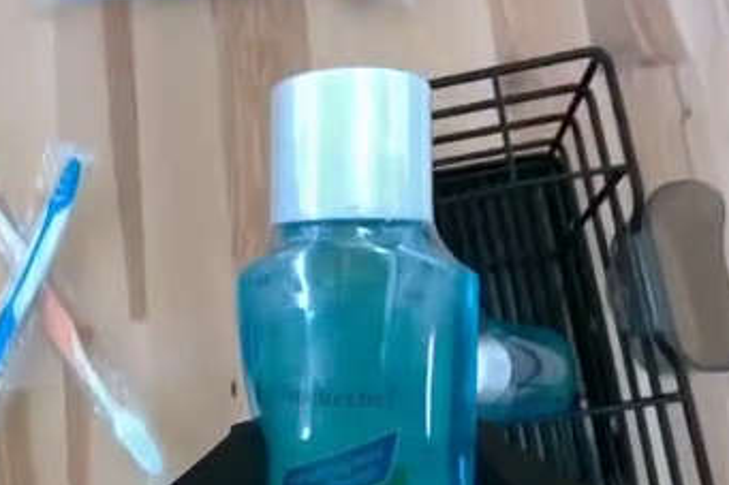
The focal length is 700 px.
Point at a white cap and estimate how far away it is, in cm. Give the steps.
Position in the image: (349, 112)
Edges: (272, 146), (430, 146)
Apparent size = 430 - 272 = 158 px
Physical size ≈ 2.2 cm
Depth = focal length · physical size / apparent size = 700 · 2.2 / 158 = 9.7 cm
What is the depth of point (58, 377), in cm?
33.6
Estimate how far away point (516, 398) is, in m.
0.243
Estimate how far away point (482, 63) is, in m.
0.328
